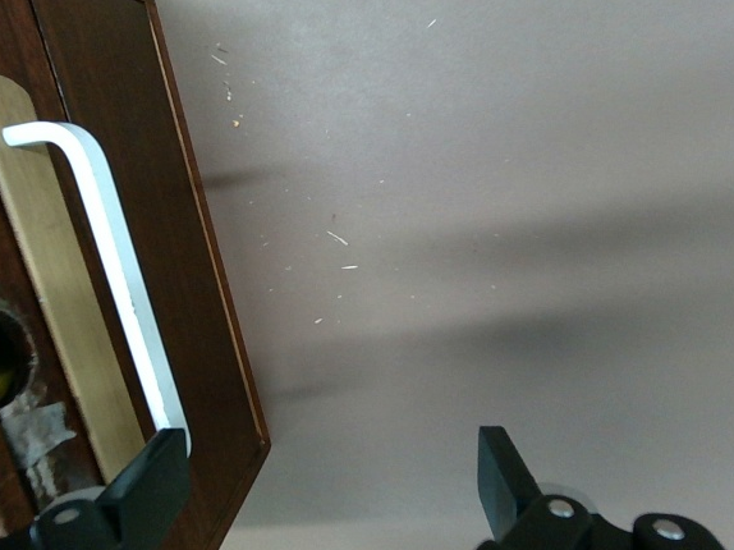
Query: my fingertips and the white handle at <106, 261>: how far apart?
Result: 11.9 centimeters
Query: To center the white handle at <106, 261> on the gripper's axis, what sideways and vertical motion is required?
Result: left: 9.5 centimeters and up: 5.8 centimeters
